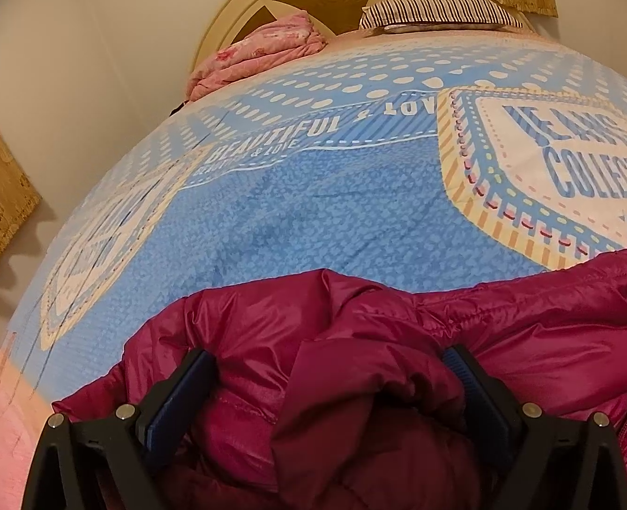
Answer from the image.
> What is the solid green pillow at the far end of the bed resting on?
The pillow there is striped, not solid green, and it rests on the bed.
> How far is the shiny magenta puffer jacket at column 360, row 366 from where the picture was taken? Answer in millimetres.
The depth is 72 mm.
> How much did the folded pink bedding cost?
Can't tell from the photo.
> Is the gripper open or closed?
The gripper is open, with its two fingers spread apart.
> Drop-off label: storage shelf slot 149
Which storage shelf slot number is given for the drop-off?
Slot 149
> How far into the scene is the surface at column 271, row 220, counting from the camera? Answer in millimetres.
It's about 193 mm away.
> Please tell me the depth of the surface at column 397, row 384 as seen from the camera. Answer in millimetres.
Around 70 mm.
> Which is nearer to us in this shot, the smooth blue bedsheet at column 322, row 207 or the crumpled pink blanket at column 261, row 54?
the smooth blue bedsheet
